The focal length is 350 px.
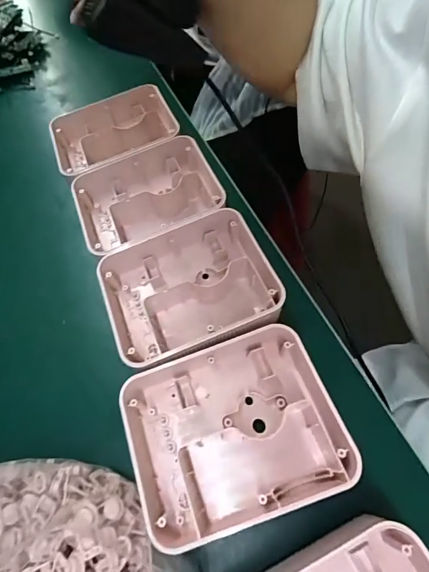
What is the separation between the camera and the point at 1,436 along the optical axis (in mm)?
279

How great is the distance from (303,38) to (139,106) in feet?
0.65

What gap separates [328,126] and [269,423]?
227 mm

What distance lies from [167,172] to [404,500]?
12.59 inches

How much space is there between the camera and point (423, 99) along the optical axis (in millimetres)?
213

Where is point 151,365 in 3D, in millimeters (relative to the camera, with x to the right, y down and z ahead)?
(-46, 54, 249)

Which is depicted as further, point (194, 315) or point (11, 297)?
point (11, 297)

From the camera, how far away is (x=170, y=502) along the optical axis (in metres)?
0.24

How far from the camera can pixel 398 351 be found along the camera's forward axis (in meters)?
0.41

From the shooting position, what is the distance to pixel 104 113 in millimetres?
367

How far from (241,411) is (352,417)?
8.1 centimetres

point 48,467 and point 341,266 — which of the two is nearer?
point 48,467

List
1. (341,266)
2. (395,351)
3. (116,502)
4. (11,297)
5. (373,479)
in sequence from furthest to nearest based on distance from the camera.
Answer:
(341,266), (395,351), (11,297), (373,479), (116,502)

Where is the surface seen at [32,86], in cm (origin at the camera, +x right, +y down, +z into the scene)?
(-25.5, -27.8, 43.6)

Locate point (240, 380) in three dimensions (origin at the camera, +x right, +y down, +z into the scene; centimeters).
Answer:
(1.7, 6.8, 27.8)

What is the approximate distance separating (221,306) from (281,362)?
0.203 ft

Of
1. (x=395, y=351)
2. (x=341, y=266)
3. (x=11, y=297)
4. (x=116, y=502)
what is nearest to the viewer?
(x=116, y=502)

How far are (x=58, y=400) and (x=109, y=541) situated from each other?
136mm

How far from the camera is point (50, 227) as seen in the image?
44.2 cm

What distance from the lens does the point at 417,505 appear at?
0.26 m

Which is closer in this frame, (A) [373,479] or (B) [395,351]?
(A) [373,479]

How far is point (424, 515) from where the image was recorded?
25.3 cm

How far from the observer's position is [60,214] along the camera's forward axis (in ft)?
1.48
